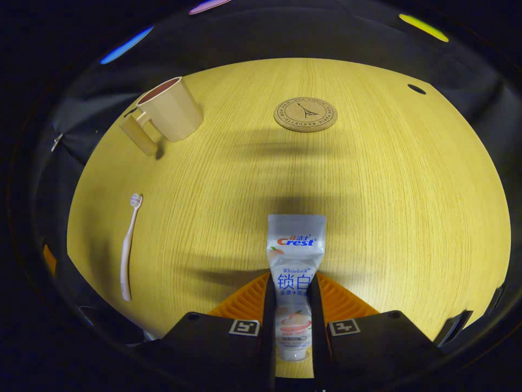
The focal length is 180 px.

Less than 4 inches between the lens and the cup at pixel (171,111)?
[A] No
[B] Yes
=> A
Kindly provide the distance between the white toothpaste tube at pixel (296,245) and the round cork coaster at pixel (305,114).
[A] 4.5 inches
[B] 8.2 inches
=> B
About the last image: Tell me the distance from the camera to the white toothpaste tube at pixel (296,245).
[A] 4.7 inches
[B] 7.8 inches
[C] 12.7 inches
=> A
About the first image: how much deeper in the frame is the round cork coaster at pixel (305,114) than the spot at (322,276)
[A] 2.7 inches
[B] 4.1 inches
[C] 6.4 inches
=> B
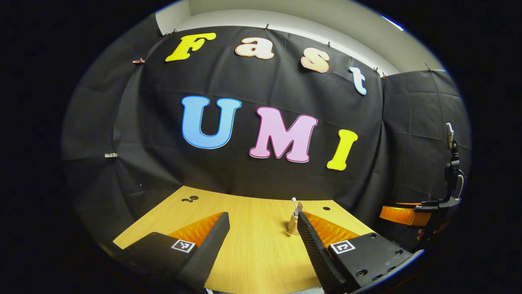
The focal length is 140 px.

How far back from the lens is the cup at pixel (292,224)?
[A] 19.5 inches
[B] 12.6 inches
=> A
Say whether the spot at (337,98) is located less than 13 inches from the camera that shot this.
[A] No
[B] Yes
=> A
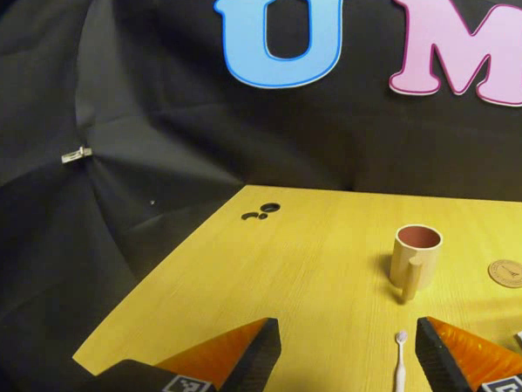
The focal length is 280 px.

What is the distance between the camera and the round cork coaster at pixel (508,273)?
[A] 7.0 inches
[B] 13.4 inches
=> B
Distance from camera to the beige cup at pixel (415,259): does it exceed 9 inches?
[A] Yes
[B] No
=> A
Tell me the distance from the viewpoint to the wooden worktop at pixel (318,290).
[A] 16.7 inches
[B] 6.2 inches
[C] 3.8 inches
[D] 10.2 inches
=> A
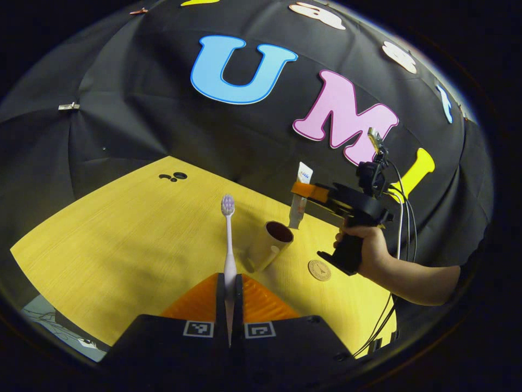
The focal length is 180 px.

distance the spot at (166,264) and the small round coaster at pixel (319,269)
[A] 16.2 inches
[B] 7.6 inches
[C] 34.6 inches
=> A
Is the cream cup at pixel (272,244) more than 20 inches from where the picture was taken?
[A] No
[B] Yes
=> A
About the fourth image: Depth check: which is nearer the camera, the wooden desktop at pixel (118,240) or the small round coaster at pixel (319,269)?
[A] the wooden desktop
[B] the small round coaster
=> A
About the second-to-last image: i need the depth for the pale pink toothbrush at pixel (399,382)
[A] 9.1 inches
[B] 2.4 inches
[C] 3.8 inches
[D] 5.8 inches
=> A
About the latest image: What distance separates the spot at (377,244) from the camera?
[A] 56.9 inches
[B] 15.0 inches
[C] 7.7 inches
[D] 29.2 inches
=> C
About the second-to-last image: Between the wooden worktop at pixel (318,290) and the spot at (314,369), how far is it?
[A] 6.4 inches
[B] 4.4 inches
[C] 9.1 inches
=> A
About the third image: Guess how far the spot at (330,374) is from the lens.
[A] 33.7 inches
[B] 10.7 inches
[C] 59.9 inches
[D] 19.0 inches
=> B
